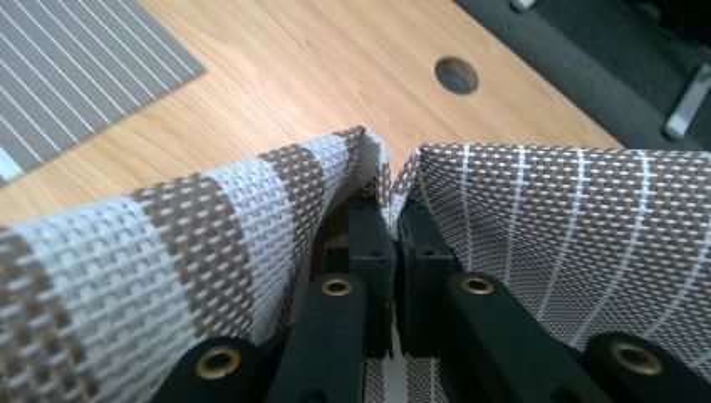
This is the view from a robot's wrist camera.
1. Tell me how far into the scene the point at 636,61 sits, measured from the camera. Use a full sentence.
Judging by eye, the point at 636,61 is 144.4 centimetres from the camera.
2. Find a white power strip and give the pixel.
I can't answer that: there isn't a white power strip in the photo.
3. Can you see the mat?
yep
